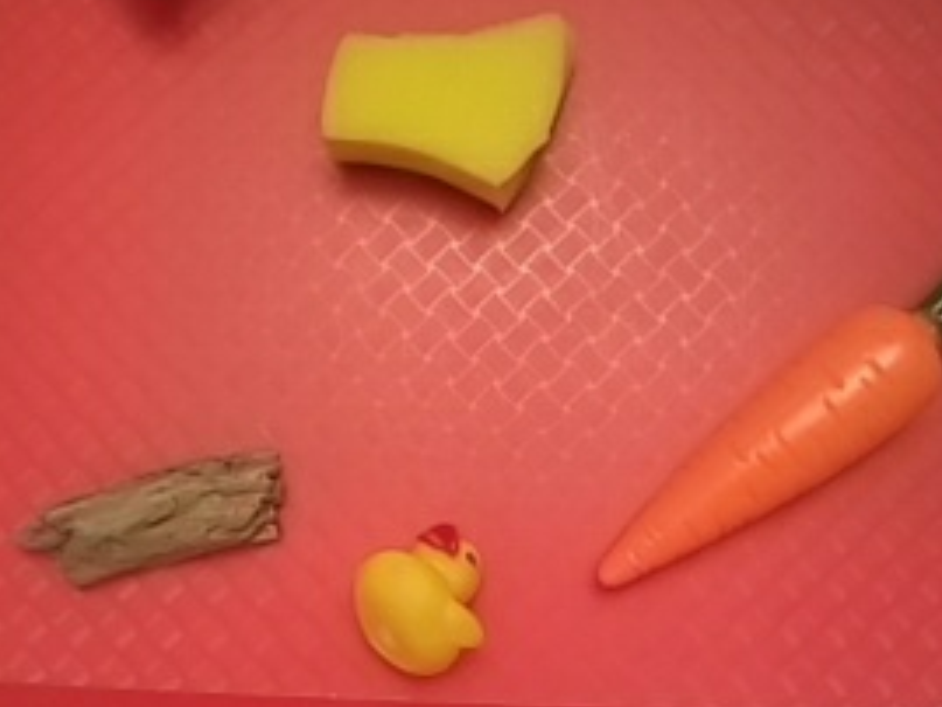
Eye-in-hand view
the yellow rubber duck - width - 30 millimetres
